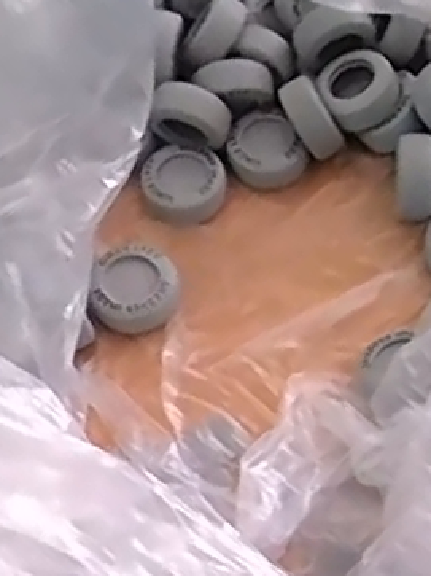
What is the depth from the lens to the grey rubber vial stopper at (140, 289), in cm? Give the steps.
Edge pixels: (90, 289), (180, 289)
Real size across the line of sight ≈ 5.2 cm
Apparent size = 180 − 90 = 90 px
Focal length ≈ 920 px
Distance = focal length × real size ÷ apparent size = 920 × 5.2 ÷ 90 = 53.2 cm
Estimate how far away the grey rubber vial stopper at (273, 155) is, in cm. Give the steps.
Edge pixels: (226, 154), (309, 154)
Real size across the line of sight ≈ 5.2 cm
Apparent size = 309 − 226 = 83 px
Distance = focal length × real size ÷ apparent size = 920 × 5.2 ÷ 83 = 57.6 cm
